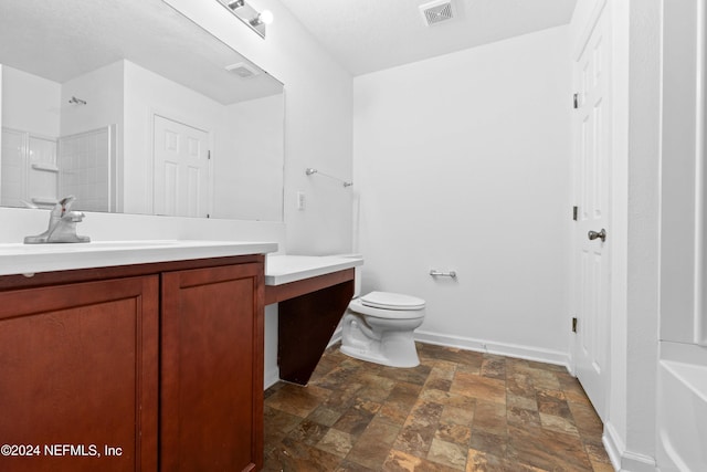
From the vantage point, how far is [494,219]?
2.39 m

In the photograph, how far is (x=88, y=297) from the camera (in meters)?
0.65

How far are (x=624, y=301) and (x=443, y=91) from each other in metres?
1.95

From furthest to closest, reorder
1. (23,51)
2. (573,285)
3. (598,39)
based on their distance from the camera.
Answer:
(573,285), (598,39), (23,51)

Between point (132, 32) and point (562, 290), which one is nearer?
point (132, 32)

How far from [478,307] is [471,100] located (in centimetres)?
156

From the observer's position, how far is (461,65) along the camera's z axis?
2490 mm

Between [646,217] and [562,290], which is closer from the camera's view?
[646,217]

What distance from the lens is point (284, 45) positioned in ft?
6.63

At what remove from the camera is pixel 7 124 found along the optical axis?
938 mm

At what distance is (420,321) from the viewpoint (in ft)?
6.94

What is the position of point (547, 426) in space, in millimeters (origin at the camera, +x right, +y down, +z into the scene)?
(876, 859, 1473)

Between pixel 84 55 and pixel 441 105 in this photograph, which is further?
pixel 441 105

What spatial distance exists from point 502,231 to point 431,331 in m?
0.94

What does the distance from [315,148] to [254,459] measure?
1857mm

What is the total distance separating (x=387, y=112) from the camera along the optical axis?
276 cm

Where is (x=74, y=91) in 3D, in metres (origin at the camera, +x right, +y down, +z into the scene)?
(-0.91, -0.47, 1.06)

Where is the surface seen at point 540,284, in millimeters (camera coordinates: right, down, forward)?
(1300, 337, 2262)

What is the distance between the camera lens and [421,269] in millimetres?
2627

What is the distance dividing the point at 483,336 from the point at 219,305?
2.09 metres

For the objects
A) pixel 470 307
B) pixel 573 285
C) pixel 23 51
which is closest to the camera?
pixel 23 51

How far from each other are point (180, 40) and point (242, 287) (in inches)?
45.3

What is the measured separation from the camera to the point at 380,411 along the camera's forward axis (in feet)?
5.21
